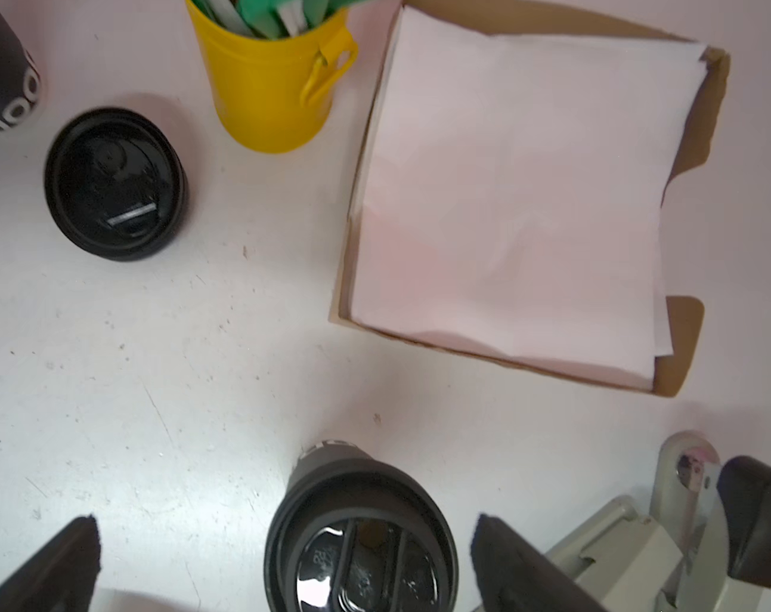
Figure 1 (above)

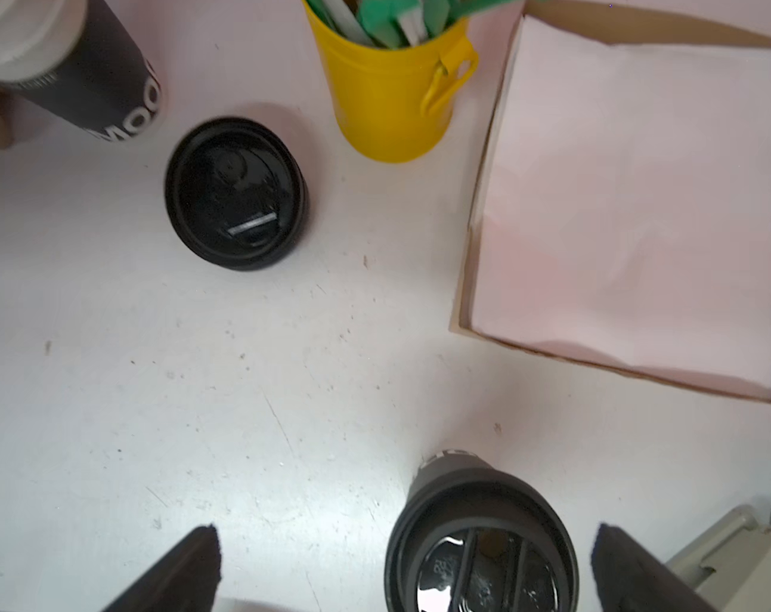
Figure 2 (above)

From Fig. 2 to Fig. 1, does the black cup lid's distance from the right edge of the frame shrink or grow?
Grow
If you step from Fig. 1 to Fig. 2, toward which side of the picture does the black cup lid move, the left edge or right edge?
Right edge
